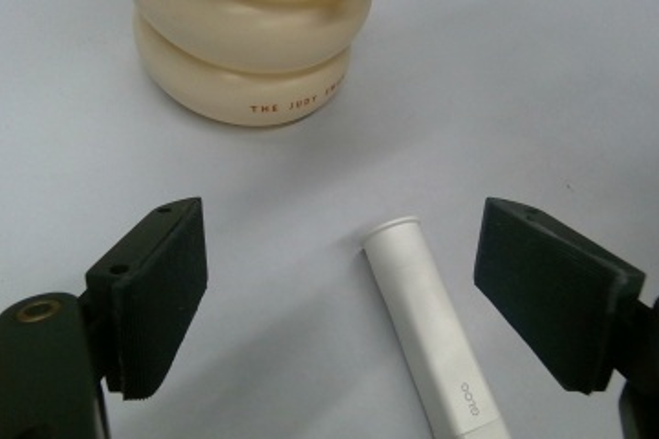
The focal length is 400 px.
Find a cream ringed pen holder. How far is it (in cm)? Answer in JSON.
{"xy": [246, 59], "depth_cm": 14.8}
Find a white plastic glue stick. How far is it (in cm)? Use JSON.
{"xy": [462, 410], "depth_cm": 13.4}
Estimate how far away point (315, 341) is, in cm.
15.3
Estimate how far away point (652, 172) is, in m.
0.243
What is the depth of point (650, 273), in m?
0.206
